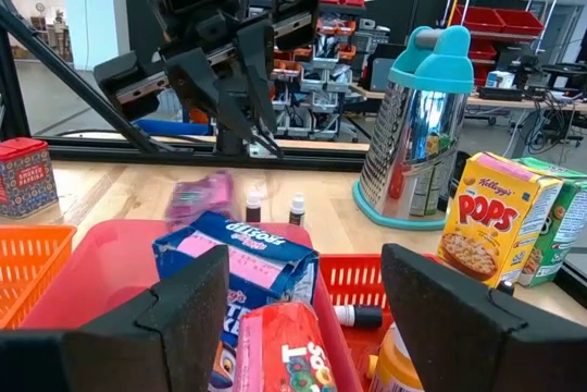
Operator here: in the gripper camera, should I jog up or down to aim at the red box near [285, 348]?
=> down
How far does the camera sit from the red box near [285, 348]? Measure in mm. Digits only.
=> 116
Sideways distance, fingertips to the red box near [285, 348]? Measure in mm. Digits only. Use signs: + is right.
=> -6
